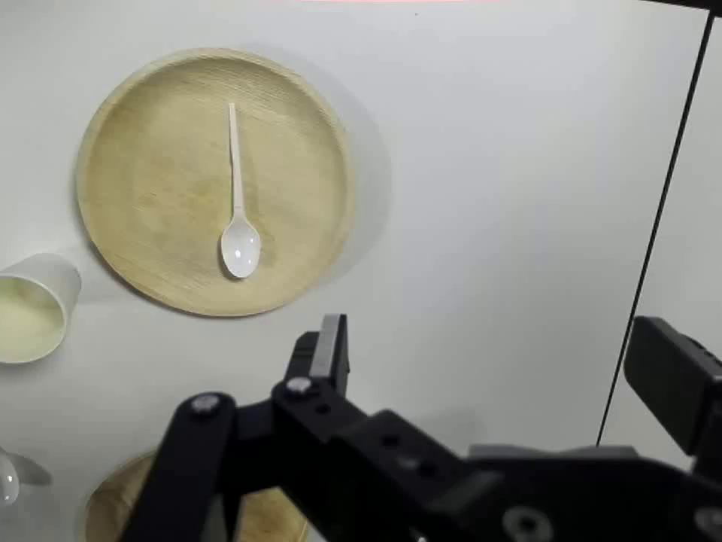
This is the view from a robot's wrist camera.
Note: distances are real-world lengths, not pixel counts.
need distance the spot at 40,314 to the spot at 413,150 approximately 394mm
How far is the spot at 267,318 from the spot at 480,93? approximately 326mm
Does the spot at 40,314 sit beyond the 1000mm mark from the camera? nope
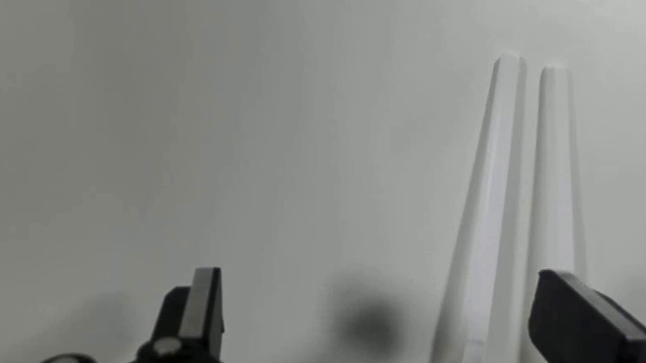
need distance the spot at 108,289 to the spot at 336,232 approximately 78mm
How far is the spot at 129,35 from the spot at 124,91? approximately 17mm
Does the spot at 233,192 sit beyond the 100mm mark from the camera? yep
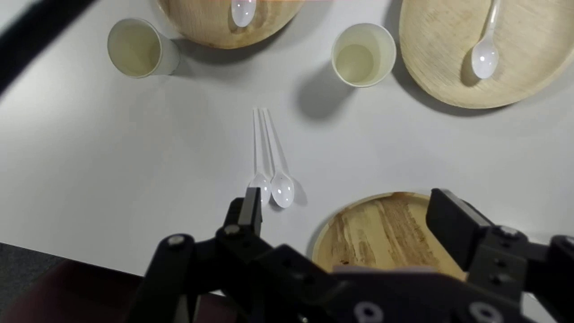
need distance the spot at 106,233 to the spot at 155,68 approximately 338mm
How far is the spot at 195,15 from the spot at 188,85? approximately 105mm
Does the spot at 106,36 sit beyond the 260mm mark from the camera? yep
